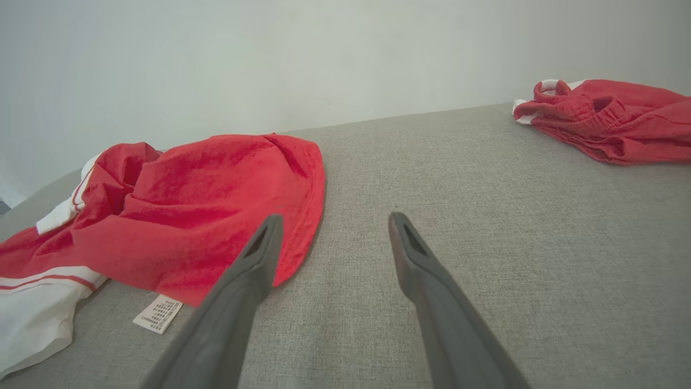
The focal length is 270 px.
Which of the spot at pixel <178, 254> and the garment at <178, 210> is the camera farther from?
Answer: the garment at <178, 210>
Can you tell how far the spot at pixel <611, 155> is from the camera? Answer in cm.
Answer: 22.4 cm
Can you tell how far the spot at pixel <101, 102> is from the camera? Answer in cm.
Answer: 61.9 cm
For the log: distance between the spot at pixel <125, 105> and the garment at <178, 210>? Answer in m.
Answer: 0.616 m
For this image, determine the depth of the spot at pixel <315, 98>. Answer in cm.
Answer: 57.3 cm
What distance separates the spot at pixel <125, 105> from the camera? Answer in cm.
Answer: 61.9 cm
